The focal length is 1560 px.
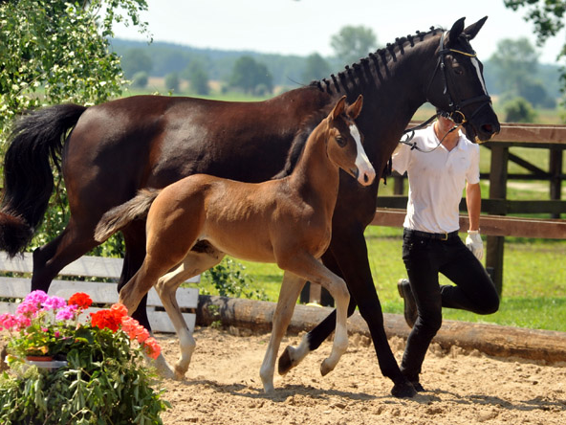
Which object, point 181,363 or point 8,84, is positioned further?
point 8,84

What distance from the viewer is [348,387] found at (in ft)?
33.6

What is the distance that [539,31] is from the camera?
32.3 meters

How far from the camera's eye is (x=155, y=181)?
1042 centimetres

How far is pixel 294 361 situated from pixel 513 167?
51348 mm

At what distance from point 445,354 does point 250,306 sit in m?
2.07

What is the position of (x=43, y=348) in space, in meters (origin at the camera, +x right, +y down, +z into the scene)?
(-0.97, 0.55, 6.30)

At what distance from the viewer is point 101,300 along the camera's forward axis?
13293 millimetres

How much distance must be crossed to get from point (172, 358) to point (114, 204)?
168 centimetres

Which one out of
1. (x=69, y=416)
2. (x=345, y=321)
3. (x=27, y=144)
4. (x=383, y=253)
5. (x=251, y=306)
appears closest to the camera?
(x=69, y=416)

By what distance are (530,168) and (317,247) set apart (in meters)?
17.7

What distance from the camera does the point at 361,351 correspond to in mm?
12310

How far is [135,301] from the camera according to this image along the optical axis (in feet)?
31.5

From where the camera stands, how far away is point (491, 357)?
12.0 metres

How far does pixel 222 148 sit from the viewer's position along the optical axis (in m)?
10.3

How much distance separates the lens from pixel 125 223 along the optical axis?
31.1 feet

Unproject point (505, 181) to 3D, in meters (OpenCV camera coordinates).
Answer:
(2.54, -0.36, 17.84)

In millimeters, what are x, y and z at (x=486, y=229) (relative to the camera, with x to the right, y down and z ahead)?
(1736, 143, 13333)

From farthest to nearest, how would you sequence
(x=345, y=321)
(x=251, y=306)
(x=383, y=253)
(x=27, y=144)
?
1. (x=383, y=253)
2. (x=251, y=306)
3. (x=27, y=144)
4. (x=345, y=321)

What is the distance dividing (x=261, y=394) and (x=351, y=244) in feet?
3.60

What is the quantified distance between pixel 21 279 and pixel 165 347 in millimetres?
1662

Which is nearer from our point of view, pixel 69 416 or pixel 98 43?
pixel 69 416

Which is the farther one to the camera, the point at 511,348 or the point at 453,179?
the point at 511,348
